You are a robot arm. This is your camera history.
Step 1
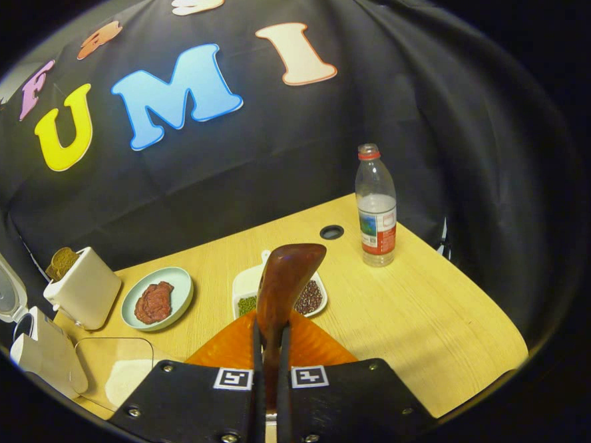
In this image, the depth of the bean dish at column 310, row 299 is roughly 32.3 cm.
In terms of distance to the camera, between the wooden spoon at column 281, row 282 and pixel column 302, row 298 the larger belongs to pixel column 302, row 298.
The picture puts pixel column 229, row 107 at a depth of 47.7 cm.
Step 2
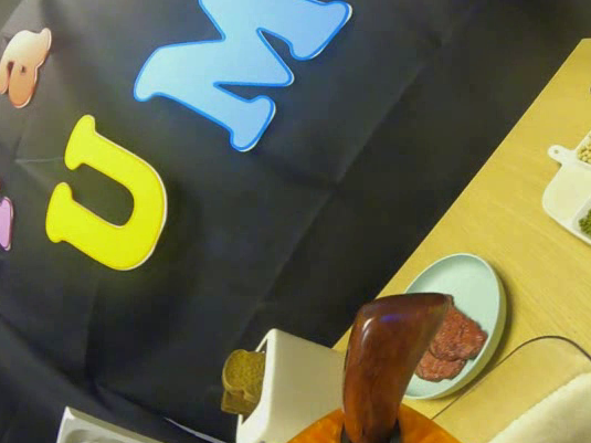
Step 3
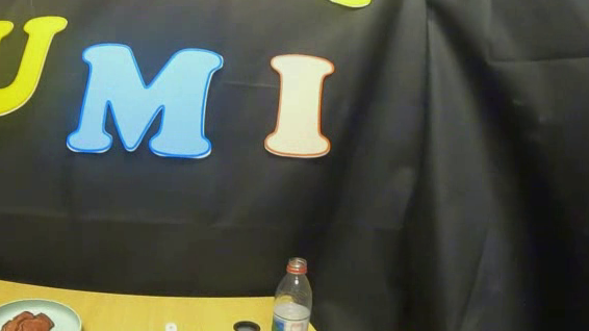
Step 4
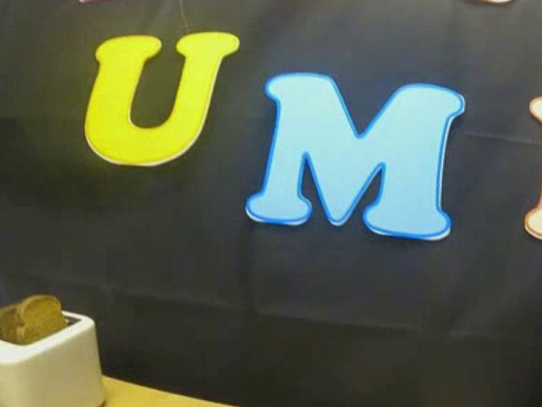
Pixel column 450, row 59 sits 74.1 cm from the camera.
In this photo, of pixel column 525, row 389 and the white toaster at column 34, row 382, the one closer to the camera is the white toaster at column 34, row 382.
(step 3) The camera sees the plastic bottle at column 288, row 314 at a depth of 44.6 cm.
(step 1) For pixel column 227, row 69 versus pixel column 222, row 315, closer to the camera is pixel column 222, row 315.
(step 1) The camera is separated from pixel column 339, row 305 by 30.4 cm.
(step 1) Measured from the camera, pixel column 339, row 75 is 48.4 cm away.
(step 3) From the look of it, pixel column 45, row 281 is 62.1 cm from the camera.
